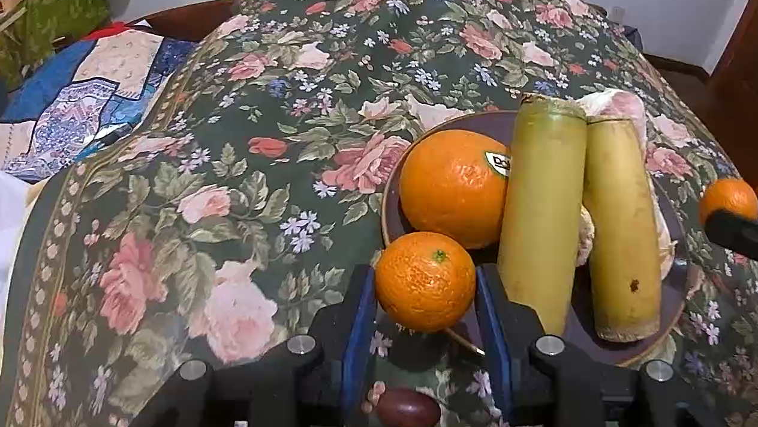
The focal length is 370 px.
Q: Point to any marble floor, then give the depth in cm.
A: I don't see the marble floor anywhere in the frame.
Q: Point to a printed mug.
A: No printed mug in view, so I can't say.
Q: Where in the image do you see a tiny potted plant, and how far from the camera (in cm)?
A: I can't find the tiny potted plant in this picture.
Q: Give a pixel on a small mandarin, and its distance along the optical axis in cm.
A: column 426, row 281, 10.7 cm
